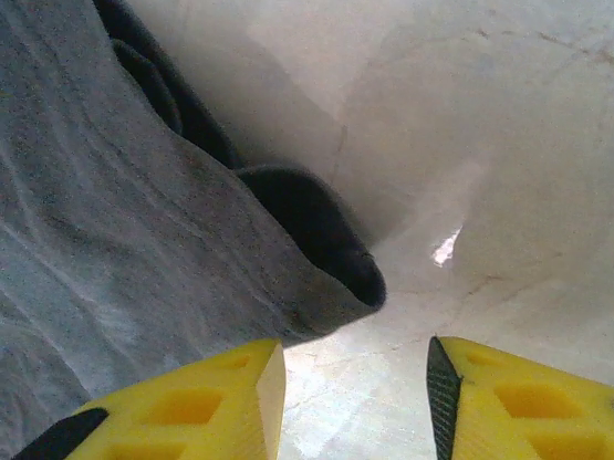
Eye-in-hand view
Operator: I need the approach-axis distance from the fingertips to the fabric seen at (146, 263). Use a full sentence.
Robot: Looking down the gripper's axis, the fingertips are behind the fabric seen at (146, 263) by 3.0 centimetres.
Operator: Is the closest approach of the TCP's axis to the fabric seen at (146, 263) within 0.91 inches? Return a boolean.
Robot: False
